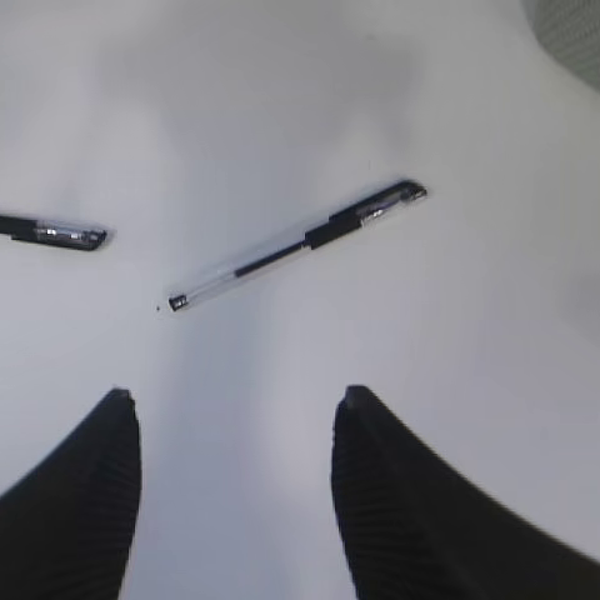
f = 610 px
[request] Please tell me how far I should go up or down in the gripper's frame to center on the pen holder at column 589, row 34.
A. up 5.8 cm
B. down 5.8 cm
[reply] A
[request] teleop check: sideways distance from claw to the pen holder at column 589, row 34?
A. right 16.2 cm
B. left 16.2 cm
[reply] A
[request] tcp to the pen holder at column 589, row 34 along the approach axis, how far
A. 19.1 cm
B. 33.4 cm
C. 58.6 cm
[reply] A
